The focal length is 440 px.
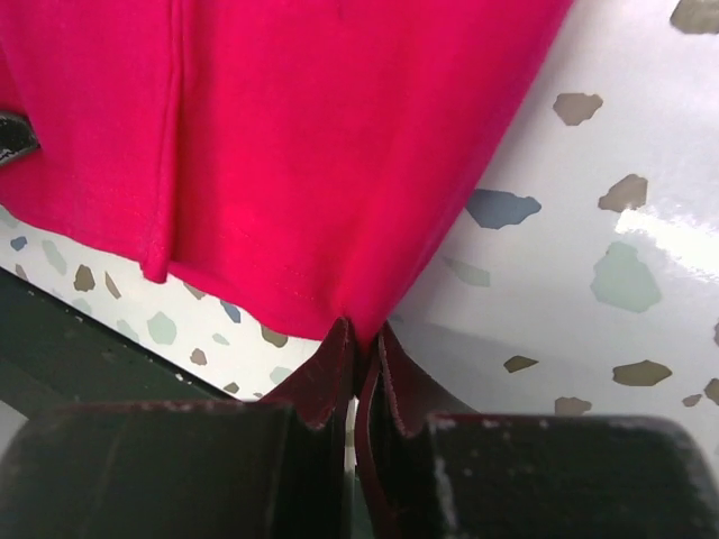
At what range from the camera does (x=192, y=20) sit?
0.419ft

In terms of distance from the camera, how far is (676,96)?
0.313 ft

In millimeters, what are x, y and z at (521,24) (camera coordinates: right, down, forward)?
(34, -55, 96)

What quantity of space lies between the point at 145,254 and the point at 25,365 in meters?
0.167

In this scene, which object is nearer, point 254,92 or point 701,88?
point 701,88

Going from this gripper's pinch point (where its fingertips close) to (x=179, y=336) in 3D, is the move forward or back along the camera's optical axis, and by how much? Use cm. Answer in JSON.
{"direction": "forward", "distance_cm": 5.1}

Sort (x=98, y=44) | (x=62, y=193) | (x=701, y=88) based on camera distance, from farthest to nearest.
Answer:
1. (x=62, y=193)
2. (x=98, y=44)
3. (x=701, y=88)

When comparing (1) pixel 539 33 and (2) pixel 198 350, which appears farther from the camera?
(2) pixel 198 350

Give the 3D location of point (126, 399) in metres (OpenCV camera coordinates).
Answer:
(-0.129, 0.066, 0.234)

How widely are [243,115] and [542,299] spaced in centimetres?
10.5

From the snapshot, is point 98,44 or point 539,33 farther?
point 98,44

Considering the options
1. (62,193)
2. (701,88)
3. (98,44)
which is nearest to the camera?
(701,88)

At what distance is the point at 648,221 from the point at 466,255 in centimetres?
4.6

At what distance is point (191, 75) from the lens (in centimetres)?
13.6

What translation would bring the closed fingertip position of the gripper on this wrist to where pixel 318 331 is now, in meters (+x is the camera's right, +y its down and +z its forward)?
(-0.016, 0.001, 0.005)

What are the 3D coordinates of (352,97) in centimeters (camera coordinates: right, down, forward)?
(-0.4, -4.9, 12.1)

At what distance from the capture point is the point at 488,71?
0.333ft

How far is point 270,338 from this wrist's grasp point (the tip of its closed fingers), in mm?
47

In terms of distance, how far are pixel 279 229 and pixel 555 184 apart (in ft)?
0.277

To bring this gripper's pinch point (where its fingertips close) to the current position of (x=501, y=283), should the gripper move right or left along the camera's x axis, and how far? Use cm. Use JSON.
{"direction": "right", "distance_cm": 4.0}

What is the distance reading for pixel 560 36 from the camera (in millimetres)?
100

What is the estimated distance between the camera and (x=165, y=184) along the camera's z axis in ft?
0.498

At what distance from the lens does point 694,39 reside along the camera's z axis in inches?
3.58

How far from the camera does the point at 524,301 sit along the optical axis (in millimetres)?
128

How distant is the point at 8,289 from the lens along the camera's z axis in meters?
0.242

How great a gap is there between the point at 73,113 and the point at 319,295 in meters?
0.113

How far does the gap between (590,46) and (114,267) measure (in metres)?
0.201
